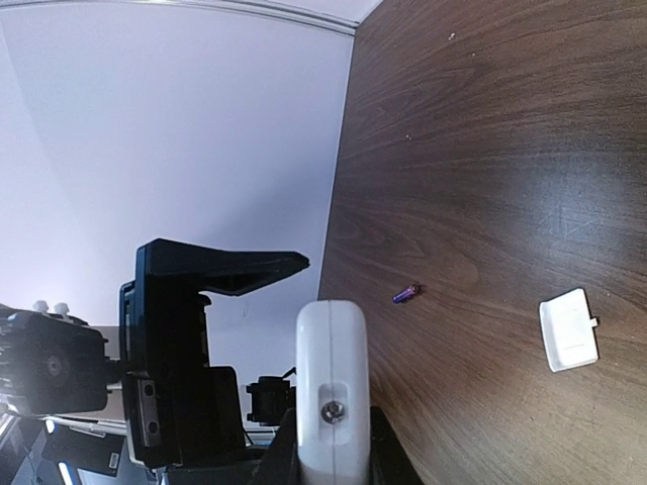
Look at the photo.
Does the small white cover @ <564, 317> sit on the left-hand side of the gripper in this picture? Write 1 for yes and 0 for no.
0
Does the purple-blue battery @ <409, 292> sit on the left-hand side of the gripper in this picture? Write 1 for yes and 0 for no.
0
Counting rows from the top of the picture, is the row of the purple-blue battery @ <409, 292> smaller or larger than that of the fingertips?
smaller
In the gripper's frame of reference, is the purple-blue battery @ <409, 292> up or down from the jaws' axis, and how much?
down 4.5in
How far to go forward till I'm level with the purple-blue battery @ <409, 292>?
10.1in
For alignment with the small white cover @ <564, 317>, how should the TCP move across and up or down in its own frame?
right 6.1in, then down 1.4in
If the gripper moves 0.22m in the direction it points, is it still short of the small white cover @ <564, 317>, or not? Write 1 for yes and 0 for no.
0
